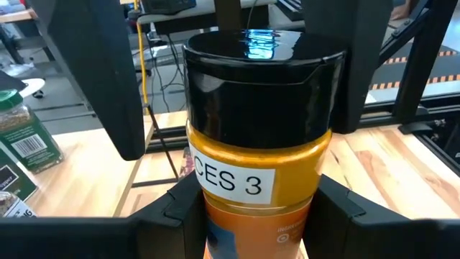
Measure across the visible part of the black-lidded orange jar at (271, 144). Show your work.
Physical size ≈ 3.7 cm
Opposite edges: (190, 144), (328, 144)
Size in the image = 328 - 190 = 138 px
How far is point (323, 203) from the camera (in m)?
0.071
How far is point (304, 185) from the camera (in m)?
0.064
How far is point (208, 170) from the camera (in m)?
0.064
